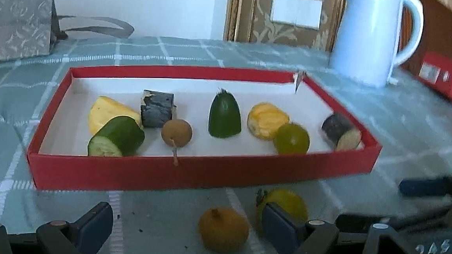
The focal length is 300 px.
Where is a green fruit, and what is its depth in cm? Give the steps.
Position in the image: (224, 118)
Edges: (225, 90), (225, 137)
Apparent span = 137 − 90 = 47 px
Physical span ≈ 4.7 cm
Distance from the camera = focal length × physical span ÷ apparent span = 300 × 4.7 ÷ 47 = 30.0 cm
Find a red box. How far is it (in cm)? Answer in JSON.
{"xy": [52, 172], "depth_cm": 19.5}
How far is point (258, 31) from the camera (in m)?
0.77
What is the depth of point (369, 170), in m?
0.26
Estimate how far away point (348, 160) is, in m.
0.24
